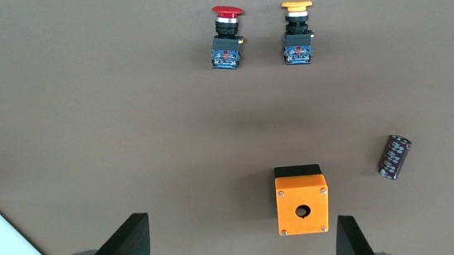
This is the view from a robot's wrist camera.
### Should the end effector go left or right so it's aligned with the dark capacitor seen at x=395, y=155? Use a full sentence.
Horizontally, the dark capacitor seen at x=395, y=155 is offset from the gripper to the right.

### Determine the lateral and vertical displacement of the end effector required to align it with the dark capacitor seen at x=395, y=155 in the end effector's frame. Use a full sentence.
The in-plane displacement from the gripper axis to the dark capacitor seen at x=395, y=155 amounts to 204 mm right and 47 mm down.

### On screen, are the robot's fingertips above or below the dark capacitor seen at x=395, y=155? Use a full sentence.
The robot's fingertips appear below the dark capacitor seen at x=395, y=155 in the image.

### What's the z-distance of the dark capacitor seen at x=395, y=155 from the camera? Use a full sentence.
The photo places the dark capacitor seen at x=395, y=155 at a depth of 473 mm.

